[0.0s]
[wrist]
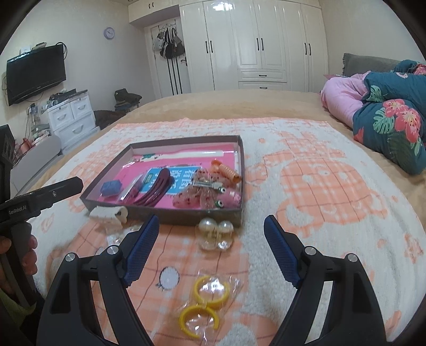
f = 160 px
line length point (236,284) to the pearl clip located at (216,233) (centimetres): 6.6
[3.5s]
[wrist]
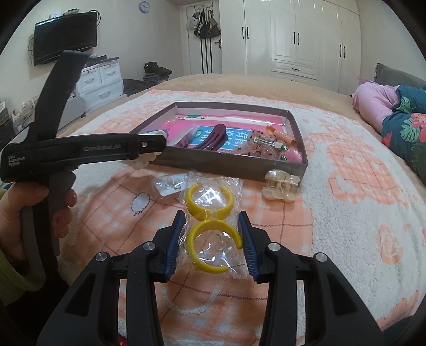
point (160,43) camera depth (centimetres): 204.3
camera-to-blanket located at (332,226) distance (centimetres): 14.1
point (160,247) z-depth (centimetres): 7.6
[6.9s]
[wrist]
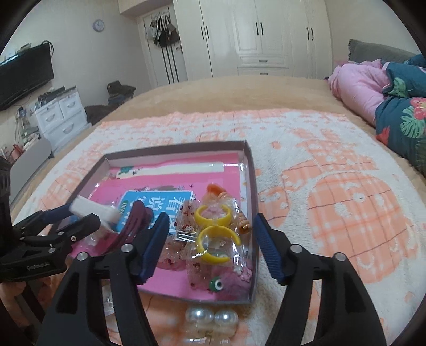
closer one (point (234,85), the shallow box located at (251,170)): shallow box located at (251,170)
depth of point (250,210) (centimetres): 17.8
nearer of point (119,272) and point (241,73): point (119,272)
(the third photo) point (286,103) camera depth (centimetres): 51.7
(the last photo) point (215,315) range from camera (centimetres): 9.3
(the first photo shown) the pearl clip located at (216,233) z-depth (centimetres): 18.2
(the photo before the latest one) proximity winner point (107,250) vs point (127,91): point (107,250)
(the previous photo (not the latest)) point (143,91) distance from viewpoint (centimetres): 83.3
